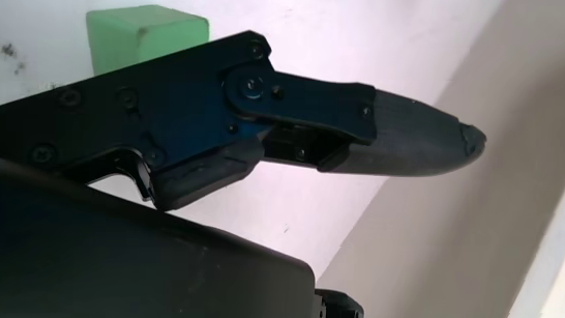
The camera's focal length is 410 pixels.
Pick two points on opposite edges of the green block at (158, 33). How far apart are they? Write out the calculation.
Actual size ≈ 6.8 cm
Endpoints: (89, 44), (208, 26)
Apparent size = √((208 − 89)² + (44 − 26)²) = 120 px
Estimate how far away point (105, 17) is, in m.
0.216
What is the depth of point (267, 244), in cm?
48.7
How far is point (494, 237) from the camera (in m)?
0.796
